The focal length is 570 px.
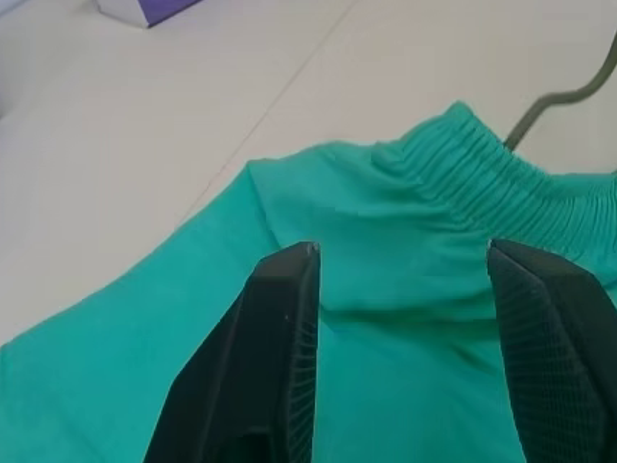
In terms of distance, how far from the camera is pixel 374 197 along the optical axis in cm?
20.0

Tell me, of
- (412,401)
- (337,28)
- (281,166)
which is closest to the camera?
(412,401)

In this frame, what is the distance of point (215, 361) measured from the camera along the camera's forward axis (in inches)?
2.78

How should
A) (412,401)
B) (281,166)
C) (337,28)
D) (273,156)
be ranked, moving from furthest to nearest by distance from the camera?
1. (337,28)
2. (273,156)
3. (281,166)
4. (412,401)

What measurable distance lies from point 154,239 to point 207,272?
0.05m

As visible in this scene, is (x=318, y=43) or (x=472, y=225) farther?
(x=318, y=43)

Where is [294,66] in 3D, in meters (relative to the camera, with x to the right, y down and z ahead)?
(-0.010, -0.114, 0.388)

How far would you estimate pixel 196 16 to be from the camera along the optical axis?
48.4 cm

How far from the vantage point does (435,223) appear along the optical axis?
189 millimetres

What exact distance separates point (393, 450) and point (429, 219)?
0.07 metres

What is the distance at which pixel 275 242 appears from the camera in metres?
0.24

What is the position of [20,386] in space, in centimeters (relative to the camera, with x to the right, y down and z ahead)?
(-11.1, 6.0, 23.0)

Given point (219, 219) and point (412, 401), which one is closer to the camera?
point (412, 401)

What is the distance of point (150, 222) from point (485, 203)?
0.18m

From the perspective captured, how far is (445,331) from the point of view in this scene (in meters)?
0.19

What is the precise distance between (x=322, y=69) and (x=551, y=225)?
0.756 ft

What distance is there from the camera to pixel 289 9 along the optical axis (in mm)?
456

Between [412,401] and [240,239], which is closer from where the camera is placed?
[412,401]

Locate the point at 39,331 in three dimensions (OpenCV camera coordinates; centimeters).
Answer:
(-11.2, 4.2, 24.7)

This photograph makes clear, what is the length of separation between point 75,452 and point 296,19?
13.61 inches

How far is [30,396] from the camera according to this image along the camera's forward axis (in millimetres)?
226

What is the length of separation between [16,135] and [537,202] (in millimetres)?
354

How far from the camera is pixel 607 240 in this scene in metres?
0.18
